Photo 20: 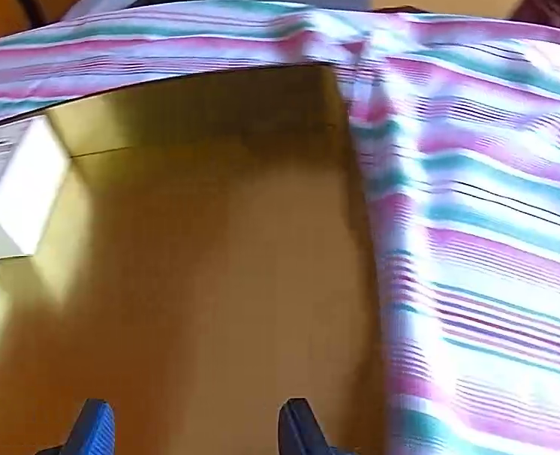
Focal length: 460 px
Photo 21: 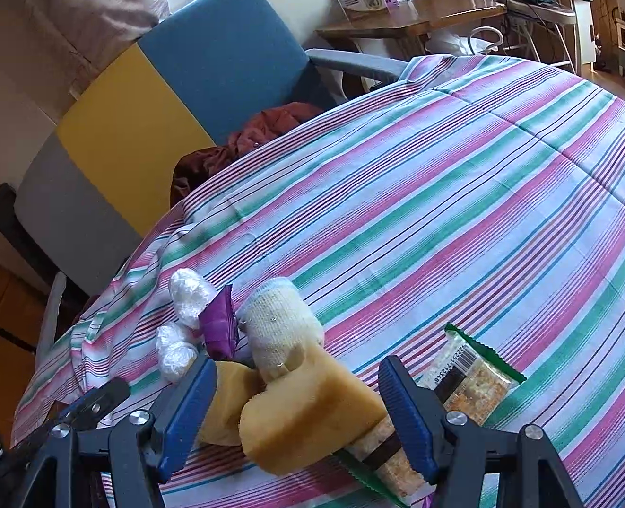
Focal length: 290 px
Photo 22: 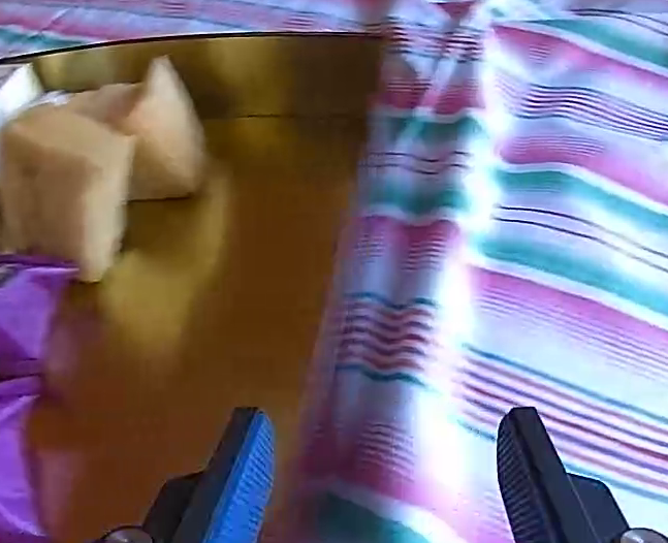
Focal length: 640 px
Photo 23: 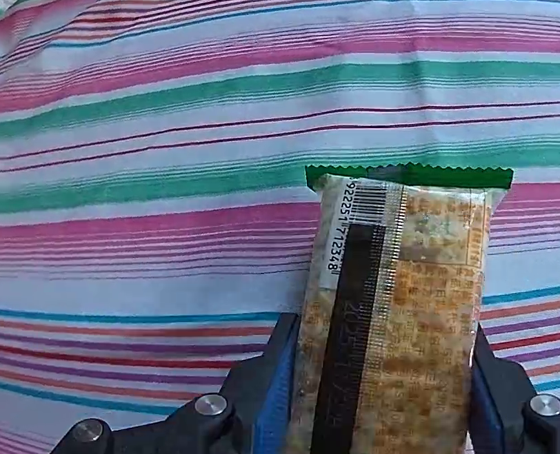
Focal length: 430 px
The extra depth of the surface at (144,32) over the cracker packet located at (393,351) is 10.5 centimetres.
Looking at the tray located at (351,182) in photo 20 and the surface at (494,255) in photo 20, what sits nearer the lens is the surface at (494,255) in photo 20.
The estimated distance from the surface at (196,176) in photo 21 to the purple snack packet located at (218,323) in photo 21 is 42.7 centimetres.
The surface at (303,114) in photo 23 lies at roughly 15.5 centimetres from the camera.
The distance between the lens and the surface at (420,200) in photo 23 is 10.7 centimetres.
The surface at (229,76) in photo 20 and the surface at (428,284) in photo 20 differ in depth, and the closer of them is the surface at (428,284) in photo 20.
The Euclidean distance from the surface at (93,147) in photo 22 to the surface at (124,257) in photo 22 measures 5.9 centimetres.
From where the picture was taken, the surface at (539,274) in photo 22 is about 25.0 centimetres away.
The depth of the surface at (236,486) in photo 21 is 16.3 centimetres.
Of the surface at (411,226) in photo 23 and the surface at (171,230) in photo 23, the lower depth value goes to the surface at (411,226) in photo 23.
